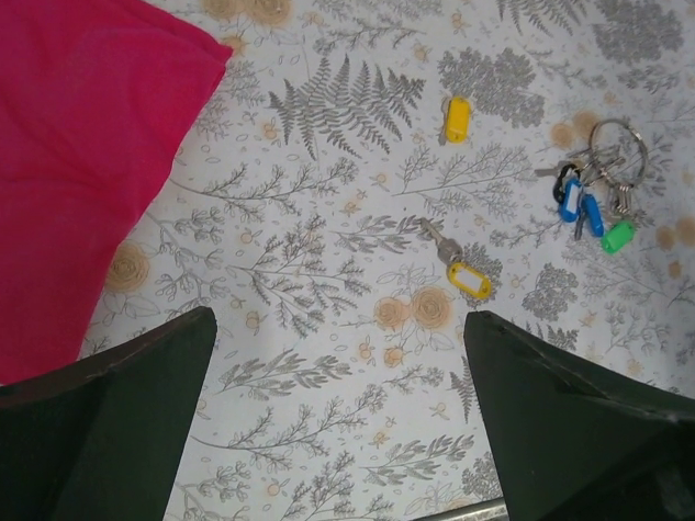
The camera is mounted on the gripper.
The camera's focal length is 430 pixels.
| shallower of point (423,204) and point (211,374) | point (211,374) |
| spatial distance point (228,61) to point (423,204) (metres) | 0.21 |
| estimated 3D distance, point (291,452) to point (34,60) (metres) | 0.35 |
